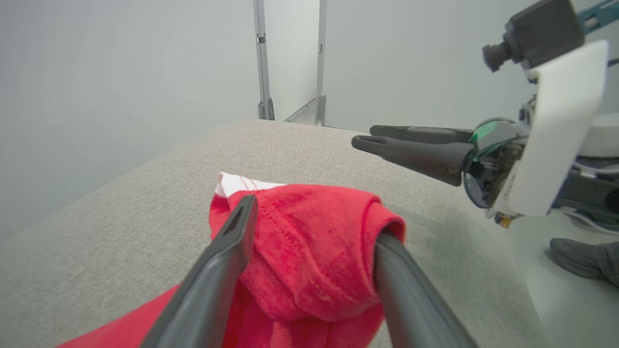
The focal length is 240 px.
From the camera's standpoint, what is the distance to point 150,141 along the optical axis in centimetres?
65.8

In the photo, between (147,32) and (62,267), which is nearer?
(62,267)

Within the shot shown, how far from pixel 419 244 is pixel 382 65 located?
81.3 centimetres

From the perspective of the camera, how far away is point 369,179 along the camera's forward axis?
1.113ft

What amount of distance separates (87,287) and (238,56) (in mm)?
925

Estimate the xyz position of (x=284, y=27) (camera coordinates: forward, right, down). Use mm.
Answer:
(1102, -125, -736)

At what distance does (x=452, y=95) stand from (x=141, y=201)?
0.909 m

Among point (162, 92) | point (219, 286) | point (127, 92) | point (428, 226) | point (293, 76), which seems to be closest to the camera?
point (219, 286)

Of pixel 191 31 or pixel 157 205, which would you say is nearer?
pixel 157 205

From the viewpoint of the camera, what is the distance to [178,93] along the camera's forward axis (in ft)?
2.306

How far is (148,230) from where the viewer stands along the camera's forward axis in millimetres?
232

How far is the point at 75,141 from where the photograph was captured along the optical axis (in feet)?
1.615

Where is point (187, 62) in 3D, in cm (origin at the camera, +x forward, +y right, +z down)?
(70.2, -36.8, -36.8)

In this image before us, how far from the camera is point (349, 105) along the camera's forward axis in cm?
101.8

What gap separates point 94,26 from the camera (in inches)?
18.43

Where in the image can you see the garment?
(315, 260)

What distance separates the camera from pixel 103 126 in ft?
1.766

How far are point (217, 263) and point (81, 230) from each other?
0.263m
